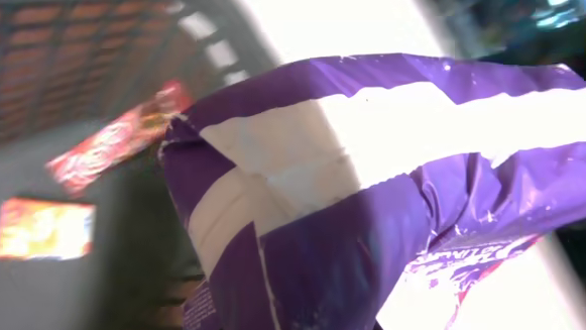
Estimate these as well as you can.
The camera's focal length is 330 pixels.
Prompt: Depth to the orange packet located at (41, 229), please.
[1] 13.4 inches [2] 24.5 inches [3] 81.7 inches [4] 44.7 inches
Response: 1

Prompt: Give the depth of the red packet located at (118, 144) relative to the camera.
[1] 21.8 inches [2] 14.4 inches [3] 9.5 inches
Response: 2

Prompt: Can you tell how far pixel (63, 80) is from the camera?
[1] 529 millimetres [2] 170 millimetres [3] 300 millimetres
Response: 3

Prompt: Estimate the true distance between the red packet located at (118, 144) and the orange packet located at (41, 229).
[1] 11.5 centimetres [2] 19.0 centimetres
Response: 1

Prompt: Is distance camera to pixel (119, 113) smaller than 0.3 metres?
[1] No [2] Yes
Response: 1

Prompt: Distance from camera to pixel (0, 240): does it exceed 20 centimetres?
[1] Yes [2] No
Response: 1

